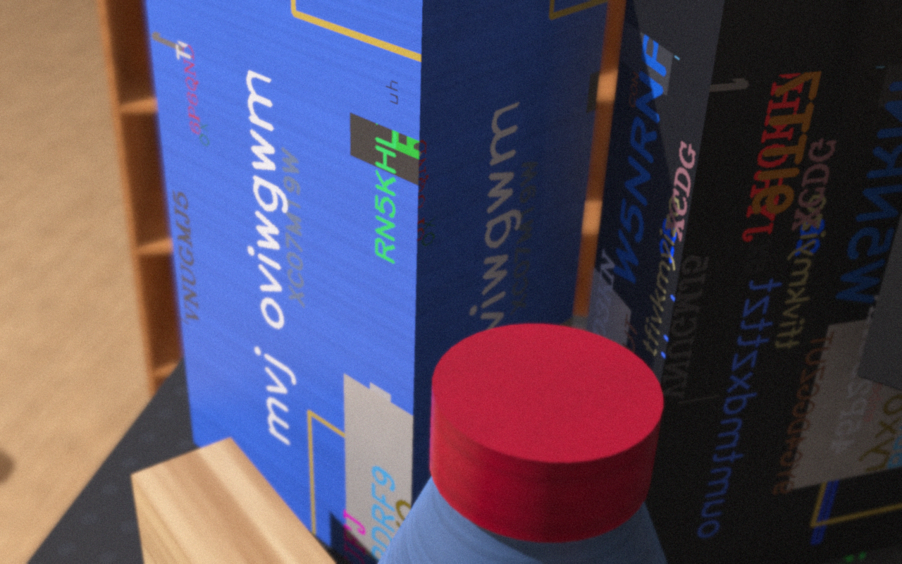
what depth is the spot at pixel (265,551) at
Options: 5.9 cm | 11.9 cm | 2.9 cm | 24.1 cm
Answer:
24.1 cm
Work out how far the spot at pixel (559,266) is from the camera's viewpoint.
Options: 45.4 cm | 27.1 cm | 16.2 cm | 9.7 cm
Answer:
27.1 cm
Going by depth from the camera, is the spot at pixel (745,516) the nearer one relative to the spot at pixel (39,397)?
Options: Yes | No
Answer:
Yes
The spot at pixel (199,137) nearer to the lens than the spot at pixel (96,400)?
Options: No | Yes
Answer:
Yes
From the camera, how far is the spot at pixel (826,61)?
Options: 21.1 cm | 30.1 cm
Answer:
21.1 cm
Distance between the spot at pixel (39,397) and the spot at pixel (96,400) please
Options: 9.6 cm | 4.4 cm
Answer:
9.6 cm
